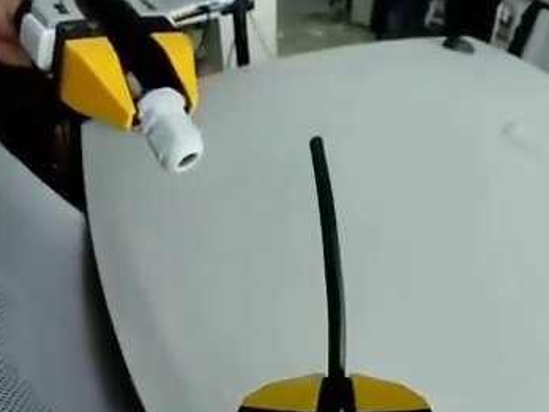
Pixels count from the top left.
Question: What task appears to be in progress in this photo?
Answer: It appears that a black cable is to be inserted into a white fitting, each held by a separate gripper.

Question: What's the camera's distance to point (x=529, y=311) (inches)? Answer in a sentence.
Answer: The camera is 8.5 in from point (x=529, y=311).

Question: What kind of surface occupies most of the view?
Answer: A plain, light grey tabletop.

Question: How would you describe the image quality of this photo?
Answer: The image is somewhat soft and low in resolution, although the main objects remain clearly distinguishable.

